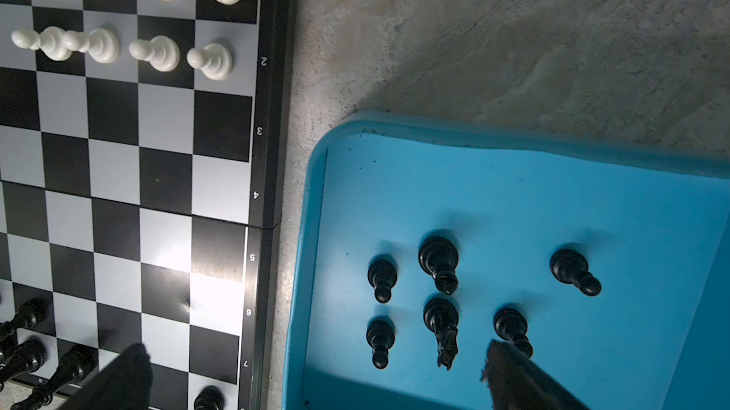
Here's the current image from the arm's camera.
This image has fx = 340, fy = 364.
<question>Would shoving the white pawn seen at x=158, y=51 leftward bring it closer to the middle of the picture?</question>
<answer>no</answer>
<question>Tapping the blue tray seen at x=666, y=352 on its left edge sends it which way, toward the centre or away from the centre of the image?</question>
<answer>away from the centre</answer>
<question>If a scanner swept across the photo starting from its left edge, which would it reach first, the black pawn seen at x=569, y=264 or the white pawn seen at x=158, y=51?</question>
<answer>the white pawn</answer>
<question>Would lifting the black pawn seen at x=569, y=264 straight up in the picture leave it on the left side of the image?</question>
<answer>no</answer>
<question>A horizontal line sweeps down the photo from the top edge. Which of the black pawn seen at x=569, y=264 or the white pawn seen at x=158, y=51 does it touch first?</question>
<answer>the white pawn</answer>
